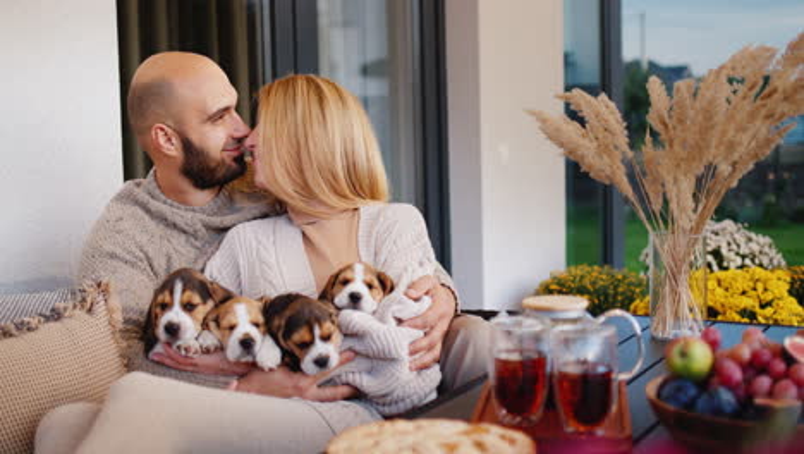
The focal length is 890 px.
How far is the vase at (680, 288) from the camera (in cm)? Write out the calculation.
Opposite edges: (665, 230), (667, 341)
Physical size ≈ 26.1 cm
Apparent size = sqrt((667 - 665)^2 + (341 - 230)^2) = 111 px
Distance = focal length * physical size / apparent size = 890 * 26.1 / 111 = 209.3 cm
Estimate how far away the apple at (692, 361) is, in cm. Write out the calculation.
Opposite edges: (665, 357), (714, 357)
Physical size ≈ 7.2 cm
Apparent size = 714 - 665 = 49 px
Distance = focal length * physical size / apparent size = 890 * 7.2 / 49 = 130.8 cm
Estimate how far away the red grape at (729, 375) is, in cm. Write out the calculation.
Opposite edges: (728, 358), (729, 387)
Physical size ≈ 4.1 cm
Apparent size = sqrt((729 - 728)^2 + (387 - 358)^2) = 29 px
Distance = focal length * physical size / apparent size = 890 * 4.1 / 29 = 125.8 cm
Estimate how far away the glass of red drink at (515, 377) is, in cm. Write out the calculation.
Opposite edges: (520, 315), (520, 427)
Physical size ≈ 16.8 cm
Apparent size = 427 - 315 = 112 px
Distance = focal length * physical size / apparent size = 890 * 16.8 / 112 = 133.5 cm
